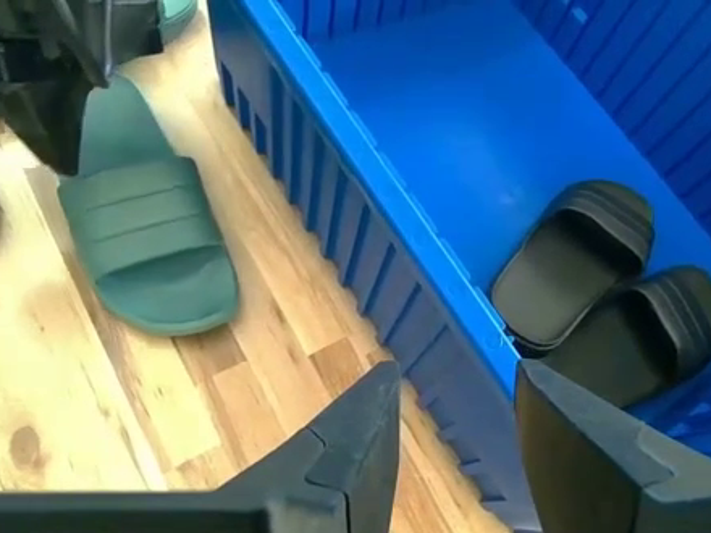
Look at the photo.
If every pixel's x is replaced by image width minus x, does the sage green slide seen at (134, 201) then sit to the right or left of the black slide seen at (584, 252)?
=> right
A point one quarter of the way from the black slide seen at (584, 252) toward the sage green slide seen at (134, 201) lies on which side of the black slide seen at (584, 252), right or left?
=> left
